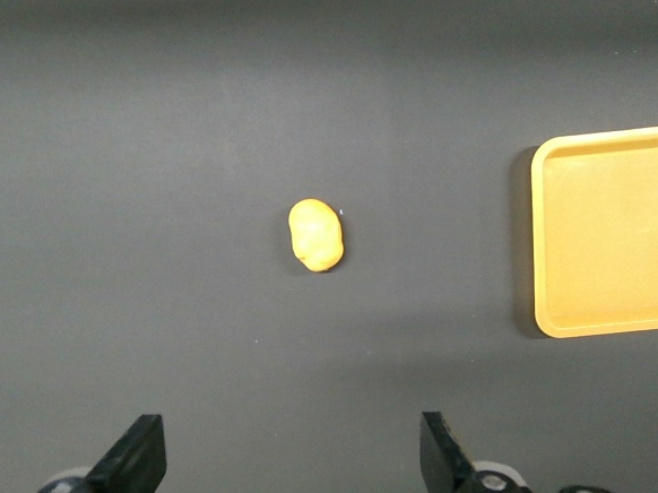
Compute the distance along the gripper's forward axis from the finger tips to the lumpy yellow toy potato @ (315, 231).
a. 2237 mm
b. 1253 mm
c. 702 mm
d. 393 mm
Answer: d. 393 mm
